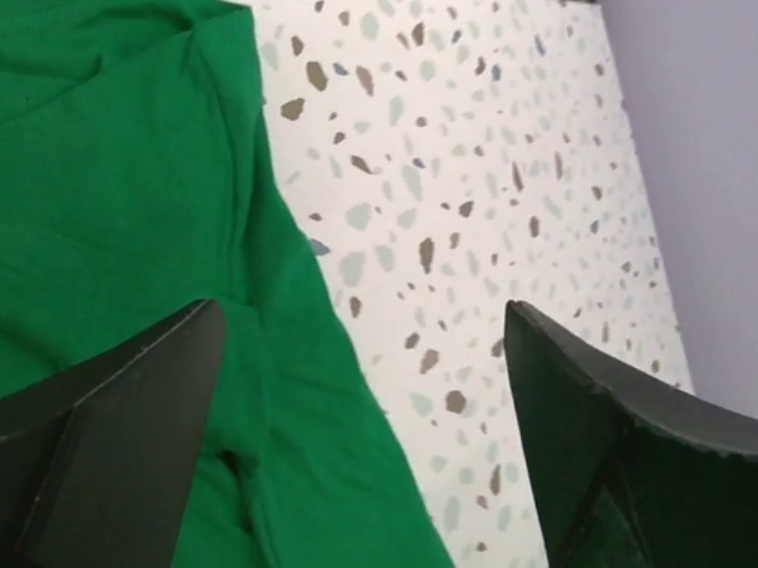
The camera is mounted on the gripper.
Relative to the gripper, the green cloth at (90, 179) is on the left.
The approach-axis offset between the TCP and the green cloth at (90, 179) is 9.9 centimeters.
